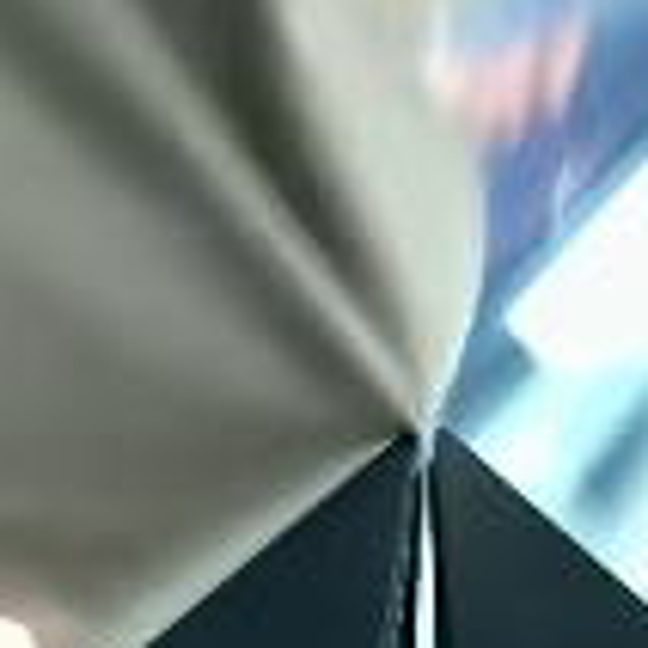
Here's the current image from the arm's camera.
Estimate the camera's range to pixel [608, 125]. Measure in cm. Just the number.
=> 55
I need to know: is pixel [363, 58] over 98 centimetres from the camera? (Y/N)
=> N
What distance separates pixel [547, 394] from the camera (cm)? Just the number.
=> 53
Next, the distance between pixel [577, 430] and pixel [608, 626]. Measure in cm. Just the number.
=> 43
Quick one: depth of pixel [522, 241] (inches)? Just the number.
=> 21
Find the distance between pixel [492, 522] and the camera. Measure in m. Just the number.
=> 0.14
